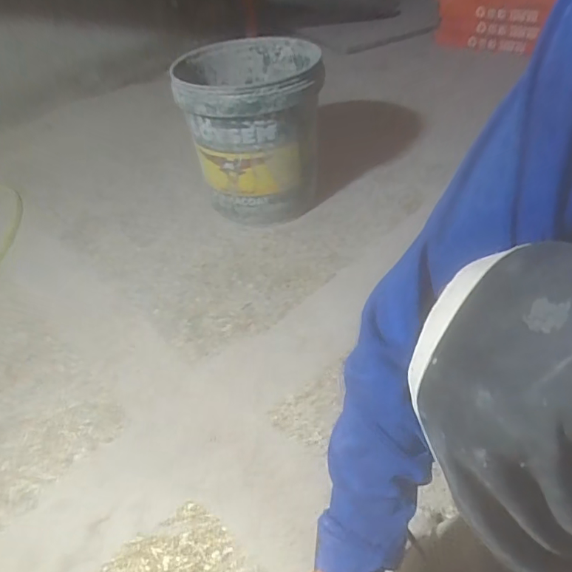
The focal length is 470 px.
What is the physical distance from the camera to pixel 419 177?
3.966 ft

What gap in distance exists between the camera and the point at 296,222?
109.3 centimetres

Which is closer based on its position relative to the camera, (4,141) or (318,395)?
(318,395)

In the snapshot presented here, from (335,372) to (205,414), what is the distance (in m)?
0.21

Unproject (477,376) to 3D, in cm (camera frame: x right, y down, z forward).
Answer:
(8.7, 4.1, 21.4)

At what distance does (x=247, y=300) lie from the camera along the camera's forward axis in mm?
902

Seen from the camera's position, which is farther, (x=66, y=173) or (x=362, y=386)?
(x=66, y=173)

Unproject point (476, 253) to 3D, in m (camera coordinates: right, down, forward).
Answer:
(0.117, -0.020, 0.290)

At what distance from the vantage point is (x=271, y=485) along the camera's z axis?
2.038 ft

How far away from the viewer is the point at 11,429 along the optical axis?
2.380ft

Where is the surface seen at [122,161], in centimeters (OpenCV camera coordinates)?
(-49.3, -37.5, 141.5)

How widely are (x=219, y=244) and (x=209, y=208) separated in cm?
15.4

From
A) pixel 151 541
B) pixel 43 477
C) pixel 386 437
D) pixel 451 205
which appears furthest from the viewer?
pixel 43 477

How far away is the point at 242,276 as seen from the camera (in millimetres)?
952

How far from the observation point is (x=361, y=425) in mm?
365

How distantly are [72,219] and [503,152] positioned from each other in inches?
43.52

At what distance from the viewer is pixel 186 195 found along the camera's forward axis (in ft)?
3.92

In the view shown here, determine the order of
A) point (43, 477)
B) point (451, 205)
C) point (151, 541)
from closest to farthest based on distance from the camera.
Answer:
point (451, 205) < point (151, 541) < point (43, 477)

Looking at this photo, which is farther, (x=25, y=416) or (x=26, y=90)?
(x=26, y=90)

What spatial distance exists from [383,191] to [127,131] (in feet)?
2.79

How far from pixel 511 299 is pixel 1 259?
43.38 inches

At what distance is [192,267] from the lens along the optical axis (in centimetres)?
100.0

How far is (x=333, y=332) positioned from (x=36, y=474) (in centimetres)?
50.2
